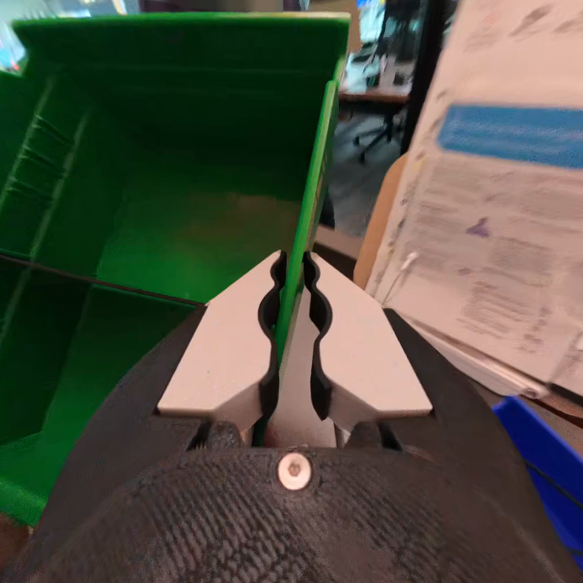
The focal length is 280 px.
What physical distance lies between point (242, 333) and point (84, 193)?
0.725 ft

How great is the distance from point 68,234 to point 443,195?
1.291 ft

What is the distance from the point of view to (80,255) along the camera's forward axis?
0.730ft

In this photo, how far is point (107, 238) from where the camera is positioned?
0.239 m

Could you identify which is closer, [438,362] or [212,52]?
[438,362]

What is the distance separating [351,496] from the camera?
48 millimetres

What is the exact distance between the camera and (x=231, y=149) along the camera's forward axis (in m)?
0.238

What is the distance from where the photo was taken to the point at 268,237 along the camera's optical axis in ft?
0.715

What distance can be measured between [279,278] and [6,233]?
0.188 m

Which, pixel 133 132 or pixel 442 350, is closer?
pixel 133 132

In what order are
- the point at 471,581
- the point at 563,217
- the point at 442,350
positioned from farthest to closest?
the point at 442,350 → the point at 563,217 → the point at 471,581

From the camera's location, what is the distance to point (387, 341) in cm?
8.1

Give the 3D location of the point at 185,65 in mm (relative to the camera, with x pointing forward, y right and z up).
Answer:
(175, -69, 149)

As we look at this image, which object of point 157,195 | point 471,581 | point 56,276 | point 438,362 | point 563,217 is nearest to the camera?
point 471,581

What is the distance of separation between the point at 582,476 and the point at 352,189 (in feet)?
7.173

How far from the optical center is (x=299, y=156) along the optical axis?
9.04 inches

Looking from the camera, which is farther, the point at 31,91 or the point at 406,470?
the point at 31,91

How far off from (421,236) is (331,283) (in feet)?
1.051

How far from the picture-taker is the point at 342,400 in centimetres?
7.0

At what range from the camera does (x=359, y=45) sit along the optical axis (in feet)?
4.642

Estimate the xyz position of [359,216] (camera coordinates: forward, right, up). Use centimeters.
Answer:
(195.0, 48.9, 54.7)

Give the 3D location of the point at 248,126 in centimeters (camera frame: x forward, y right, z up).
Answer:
(21.2, -3.4, 13.1)

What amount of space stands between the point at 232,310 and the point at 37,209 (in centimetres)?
19.6
